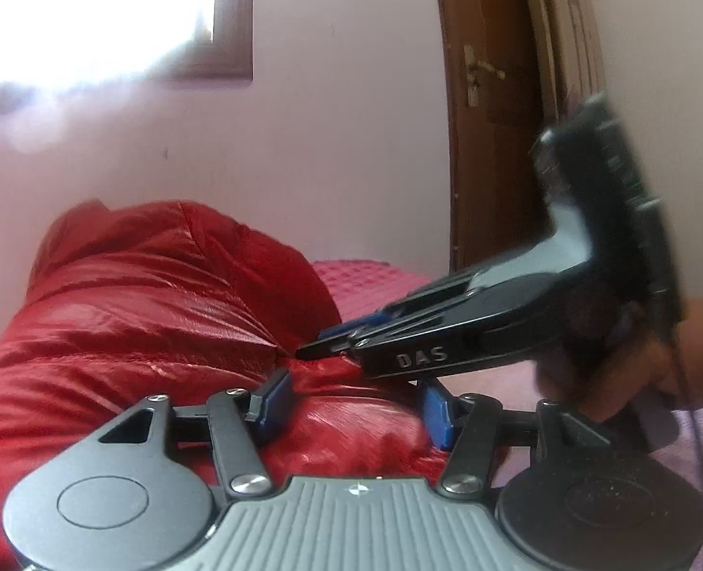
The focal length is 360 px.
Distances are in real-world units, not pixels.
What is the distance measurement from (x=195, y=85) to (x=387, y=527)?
57.0 centimetres

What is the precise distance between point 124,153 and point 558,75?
114.5 cm

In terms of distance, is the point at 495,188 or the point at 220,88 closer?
the point at 220,88

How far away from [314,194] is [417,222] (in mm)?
267

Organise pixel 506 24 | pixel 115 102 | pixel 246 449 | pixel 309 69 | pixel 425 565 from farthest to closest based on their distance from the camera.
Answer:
1. pixel 506 24
2. pixel 309 69
3. pixel 115 102
4. pixel 246 449
5. pixel 425 565

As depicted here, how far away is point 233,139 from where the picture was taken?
49.6cm

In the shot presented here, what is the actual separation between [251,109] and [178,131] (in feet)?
0.411

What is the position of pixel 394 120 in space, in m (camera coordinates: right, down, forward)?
(0.086, -0.342, 0.681)

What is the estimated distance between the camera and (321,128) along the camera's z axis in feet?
1.929

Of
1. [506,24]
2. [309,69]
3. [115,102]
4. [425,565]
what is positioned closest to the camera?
[425,565]

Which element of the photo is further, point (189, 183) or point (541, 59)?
point (541, 59)

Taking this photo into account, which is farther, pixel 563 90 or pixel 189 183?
pixel 563 90

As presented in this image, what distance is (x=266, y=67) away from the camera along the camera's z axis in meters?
0.502

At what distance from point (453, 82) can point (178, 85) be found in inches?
25.03

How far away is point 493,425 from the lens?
0.079 metres

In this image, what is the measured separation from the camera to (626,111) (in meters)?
0.907

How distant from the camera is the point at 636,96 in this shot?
2.822 ft

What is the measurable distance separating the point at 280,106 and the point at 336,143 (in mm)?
127

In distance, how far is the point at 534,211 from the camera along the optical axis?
41.60 inches

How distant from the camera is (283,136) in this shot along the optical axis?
549 mm

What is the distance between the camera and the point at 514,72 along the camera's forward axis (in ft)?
2.809

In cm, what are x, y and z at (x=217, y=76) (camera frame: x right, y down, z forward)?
(-20.8, -32.4, 45.7)

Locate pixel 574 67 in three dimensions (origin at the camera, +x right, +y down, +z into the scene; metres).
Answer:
(0.698, -0.701, 0.812)
